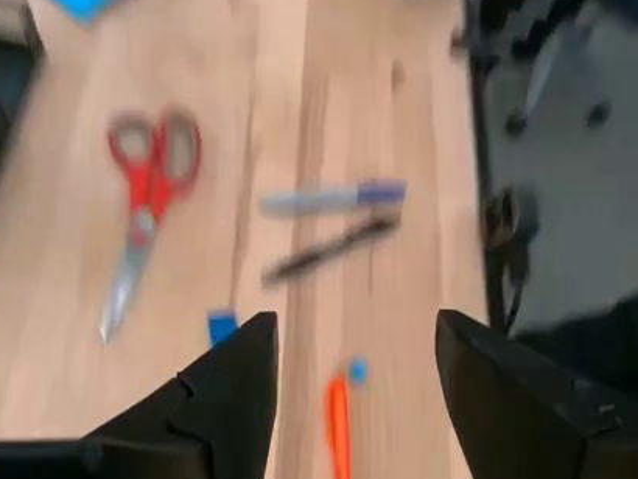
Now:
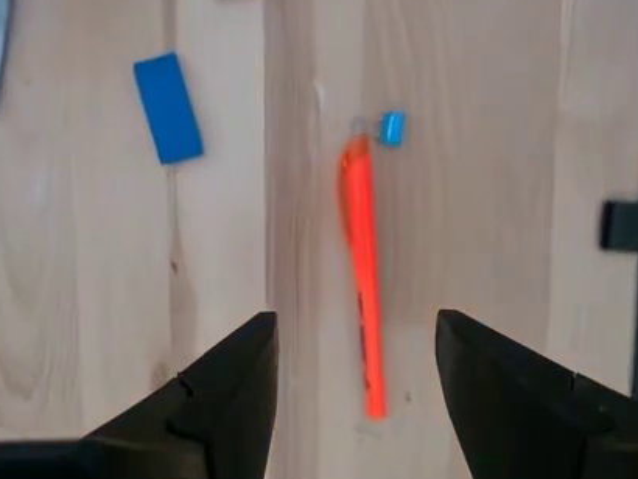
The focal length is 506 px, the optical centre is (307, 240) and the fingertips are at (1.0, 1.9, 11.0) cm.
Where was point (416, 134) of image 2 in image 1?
[372, 377]
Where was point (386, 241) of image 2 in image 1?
[354, 443]
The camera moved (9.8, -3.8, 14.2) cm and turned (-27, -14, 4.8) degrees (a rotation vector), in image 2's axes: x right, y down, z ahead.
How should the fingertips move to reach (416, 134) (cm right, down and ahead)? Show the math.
Match in image 1: (372, 377)
Lens distortion: small
With the camera's turn undone = (372, 377) rotated by (27, 14, -4.8) degrees = (507, 122)
Parallax in x = 507 - 416 = 91 px
Pixels from centre = 507 - 307 = 200 px
Depth = (focal length * move right - pixels from centre * move ahead) / parallax = (506 * 9.8 - 200 * 14.2) / 91 = (4958.8 - 2840) / 91 = 2118.8 / 91 = 23.3 cm
Right of the camera = (x - centre x) * depth / focal length = (416 - 307) * 23.3 / 506 = 5.0 cm
Down from the camera = (y - centre y) * depth / focal length = (134 - 240) * 23.3 / 506 = -4.9 cm
Offset = (right, down, depth) - fingertips = (5.0, -4.9, 23.3) - (1.0, 1.9, 11.0) = (4.0, -6.8, 12.3) cm
Between the fingers? no
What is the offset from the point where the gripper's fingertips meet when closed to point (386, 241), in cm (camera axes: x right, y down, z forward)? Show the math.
Match in image 1: (354, 443)
Lens distortion: small
With the camera's turn undone = (354, 443) rotated by (27, 14, -4.8) degrees = (485, 188)
Parallax in x = 485 - 386 = 99 px
Pixels from centre = 485 - 307 = 178 px
Depth = (focal length * move right - pixels from centre * move ahead) / parallax = (506 * 9.8 - 178 * 14.2) / 99 = (4958.8 - 2527.6) / 99 = 2431.2 / 99 = 24.6 cm
Right of the camera = (x - centre x) * depth / focal length = (386 - 307) * 24.6 / 506 = 3.8 cm
Down from the camera = (y - centre y) * depth / focal length = (241 - 240) * 24.6 / 506 = 0.0 cm
Offset = (right, down, depth) - fingertips = (3.8, 0.0, 24.6) - (1.0, 1.9, 11.0) = (2.8, -1.9, 13.6) cm
Between the fingers? no
